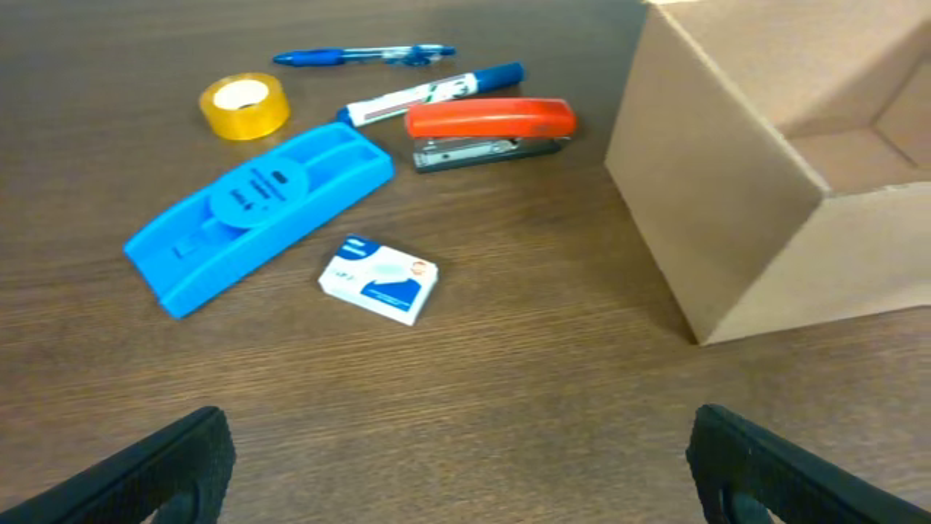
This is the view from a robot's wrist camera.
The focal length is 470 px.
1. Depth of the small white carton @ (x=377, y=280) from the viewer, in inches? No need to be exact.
9
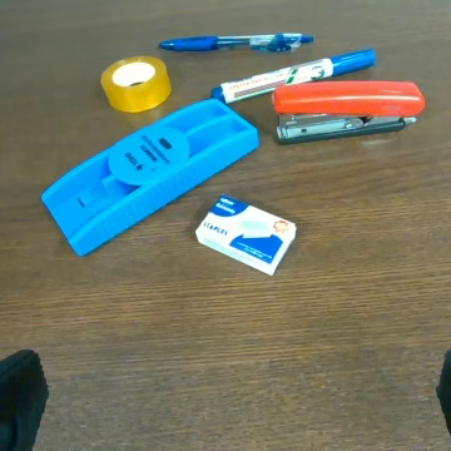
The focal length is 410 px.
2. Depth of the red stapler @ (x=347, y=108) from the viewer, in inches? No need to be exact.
11
